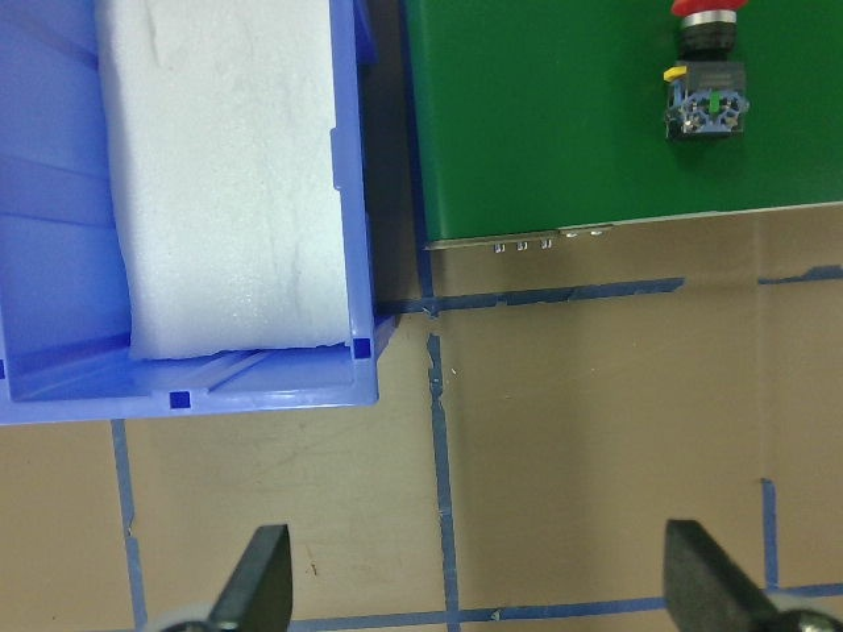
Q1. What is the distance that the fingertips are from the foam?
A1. 354 mm

